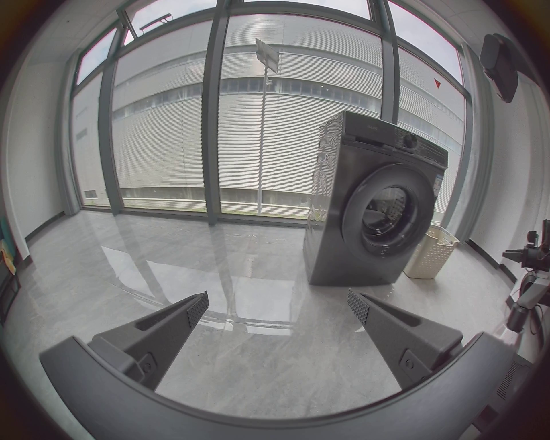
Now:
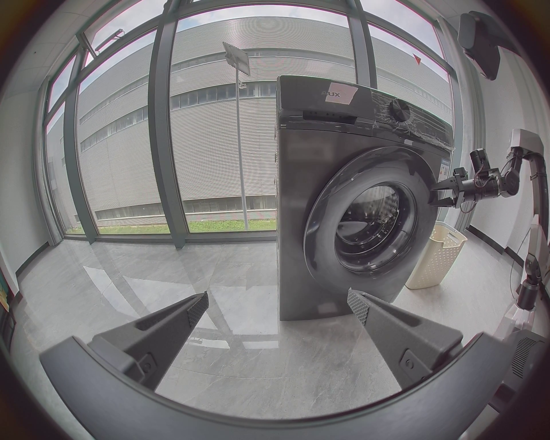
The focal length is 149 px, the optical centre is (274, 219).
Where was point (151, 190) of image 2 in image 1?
[191, 170]
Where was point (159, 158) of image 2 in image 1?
[208, 142]
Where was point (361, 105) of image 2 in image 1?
[387, 136]
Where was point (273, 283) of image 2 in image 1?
[300, 258]
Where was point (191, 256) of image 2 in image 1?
[224, 233]
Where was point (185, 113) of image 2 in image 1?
[234, 107]
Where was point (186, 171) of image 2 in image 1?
[228, 158]
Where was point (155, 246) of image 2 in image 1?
[187, 222]
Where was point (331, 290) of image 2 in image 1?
[352, 258]
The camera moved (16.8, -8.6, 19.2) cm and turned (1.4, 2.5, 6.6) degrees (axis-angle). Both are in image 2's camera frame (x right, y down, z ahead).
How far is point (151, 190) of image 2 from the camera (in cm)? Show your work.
Same point in image 1: (191, 170)
Lens distortion: too large to triangulate
Estimated depth: about 102.8 cm
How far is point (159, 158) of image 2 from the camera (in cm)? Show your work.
Same point in image 1: (208, 142)
Lens distortion: too large to triangulate
Estimated depth: about 79.9 cm
